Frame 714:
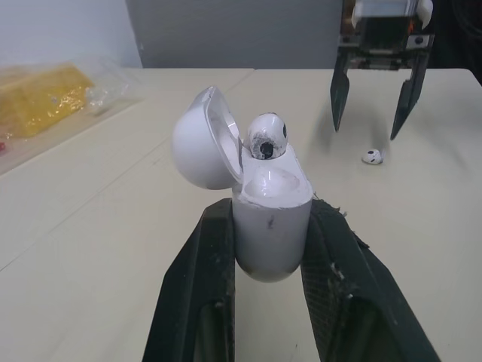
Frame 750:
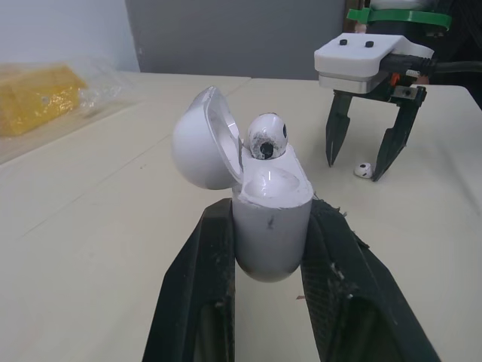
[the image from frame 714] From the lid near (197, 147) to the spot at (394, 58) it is 26 cm.
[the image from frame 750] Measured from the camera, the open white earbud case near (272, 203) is 7 cm away.
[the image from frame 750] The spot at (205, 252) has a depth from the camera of 7 cm.
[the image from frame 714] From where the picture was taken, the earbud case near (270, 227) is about 7 cm away.
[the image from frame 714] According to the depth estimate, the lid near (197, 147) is 7 cm from the camera.
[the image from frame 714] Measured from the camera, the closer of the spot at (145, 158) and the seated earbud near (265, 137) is the seated earbud near (265, 137).
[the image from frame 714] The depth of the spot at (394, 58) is 26 cm.
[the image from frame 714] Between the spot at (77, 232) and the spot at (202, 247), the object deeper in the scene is the spot at (77, 232).
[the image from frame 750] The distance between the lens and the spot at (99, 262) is 22 cm.
